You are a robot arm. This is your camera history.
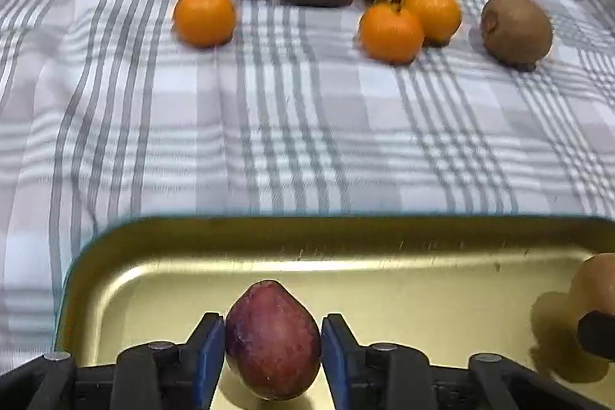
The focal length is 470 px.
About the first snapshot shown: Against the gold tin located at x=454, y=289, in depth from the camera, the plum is closer.
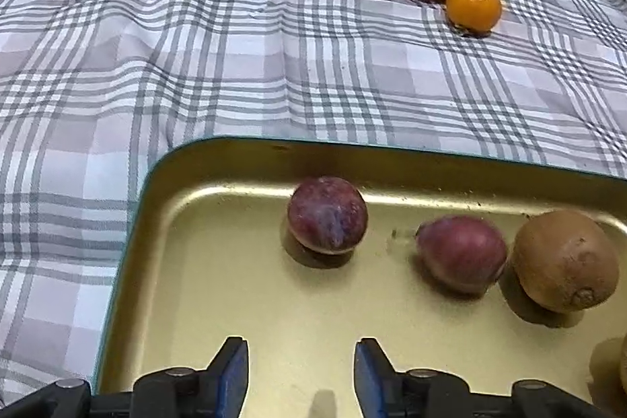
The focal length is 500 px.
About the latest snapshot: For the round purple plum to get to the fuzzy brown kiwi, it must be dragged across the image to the right.
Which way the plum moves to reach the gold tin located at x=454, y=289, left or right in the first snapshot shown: right.
